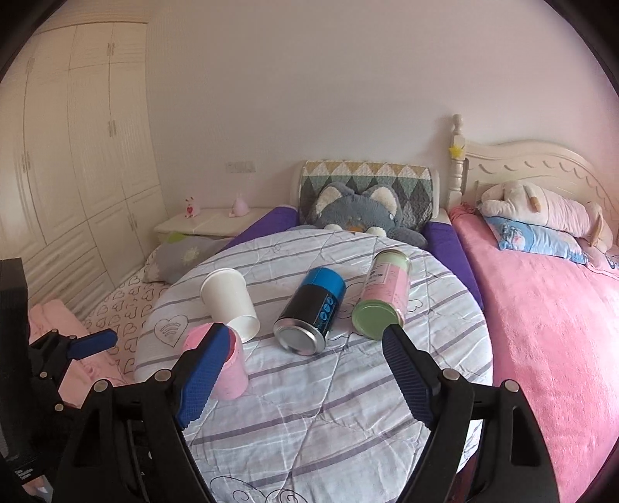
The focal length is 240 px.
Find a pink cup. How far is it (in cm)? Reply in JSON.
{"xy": [231, 385], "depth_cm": 21.6}
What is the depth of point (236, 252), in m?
0.534
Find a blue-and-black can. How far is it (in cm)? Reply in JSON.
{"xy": [304, 324], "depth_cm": 25.6}
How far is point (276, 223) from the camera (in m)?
1.072
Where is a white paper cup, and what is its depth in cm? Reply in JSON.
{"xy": [224, 294], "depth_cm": 30.8}
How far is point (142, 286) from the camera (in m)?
1.215
